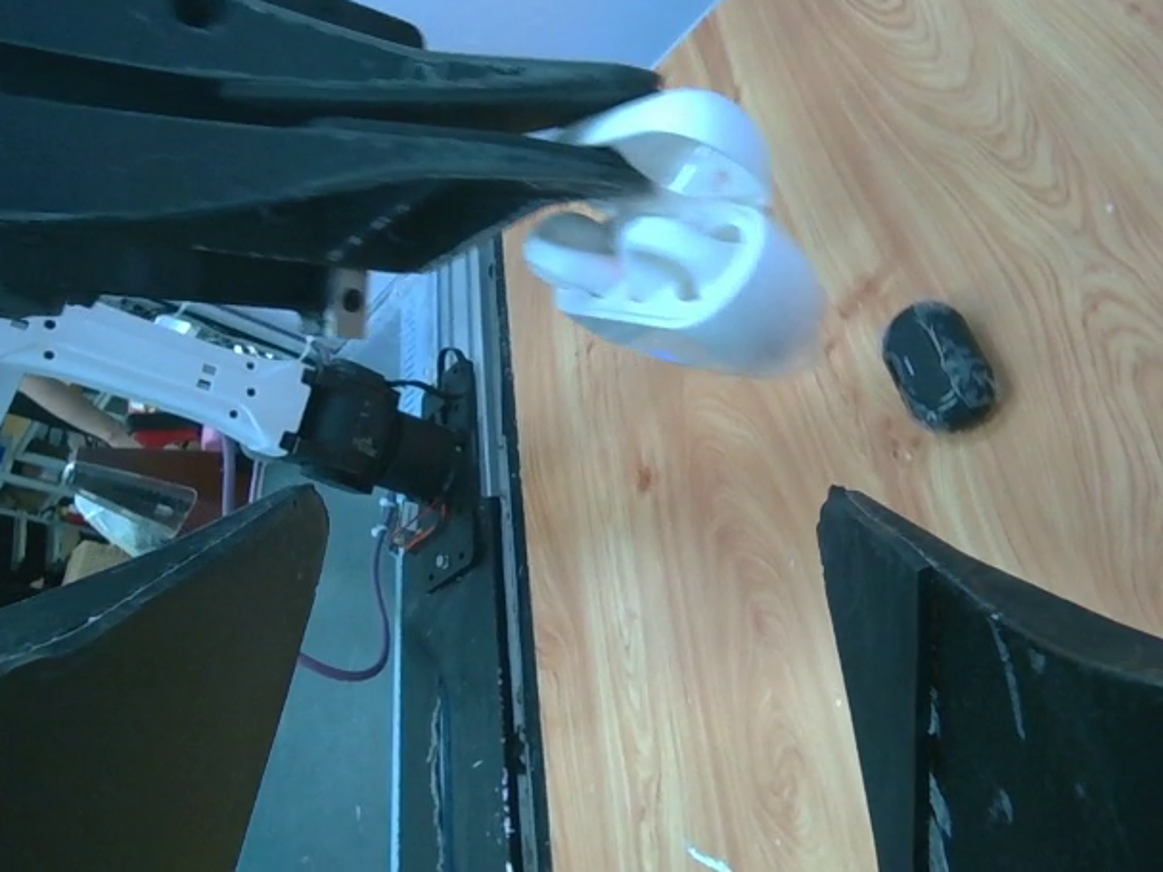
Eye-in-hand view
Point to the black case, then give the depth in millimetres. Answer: (939, 365), 358 mm
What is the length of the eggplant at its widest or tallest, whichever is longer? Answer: Not visible
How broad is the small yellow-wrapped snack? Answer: Can't see any small yellow-wrapped snack
